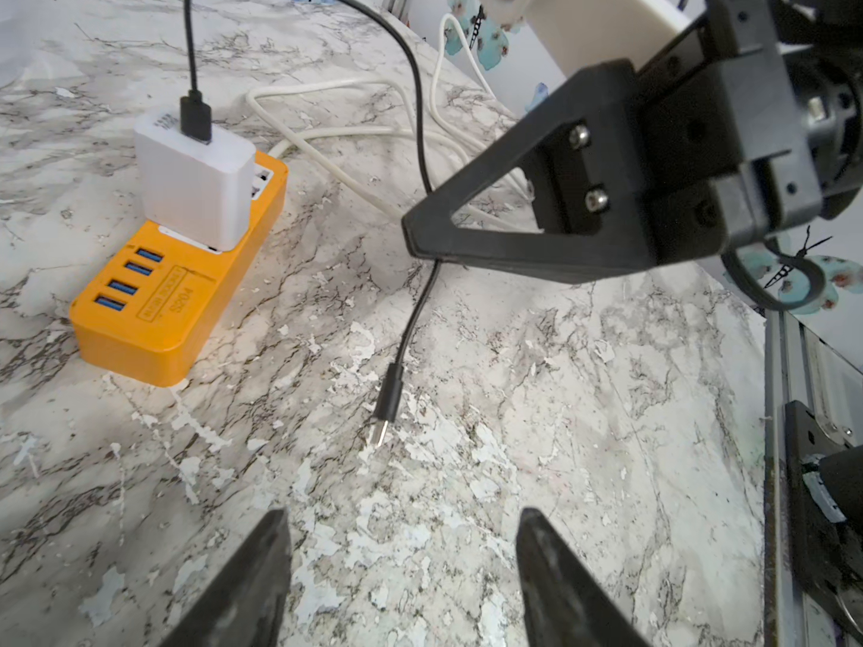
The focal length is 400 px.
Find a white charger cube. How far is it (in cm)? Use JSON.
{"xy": [191, 187], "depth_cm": 19.4}
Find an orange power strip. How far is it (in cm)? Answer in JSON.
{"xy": [166, 317], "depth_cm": 18.6}
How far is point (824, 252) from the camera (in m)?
0.496
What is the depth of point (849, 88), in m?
0.122
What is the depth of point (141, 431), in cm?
18.3
